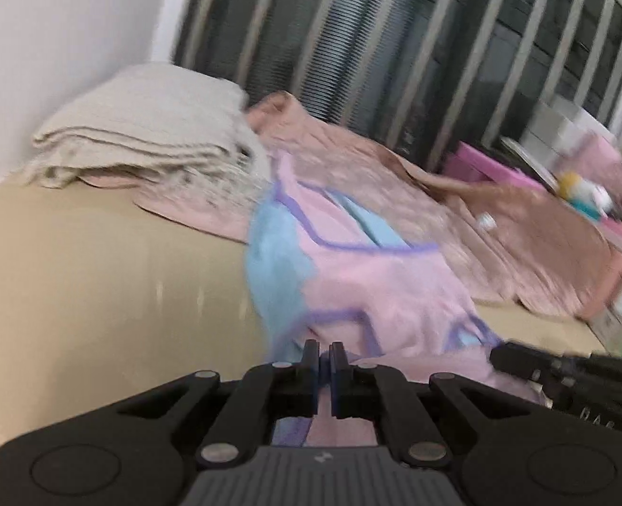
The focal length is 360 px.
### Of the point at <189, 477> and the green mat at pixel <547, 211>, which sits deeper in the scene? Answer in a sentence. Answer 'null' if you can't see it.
null

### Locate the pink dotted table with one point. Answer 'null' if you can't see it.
null

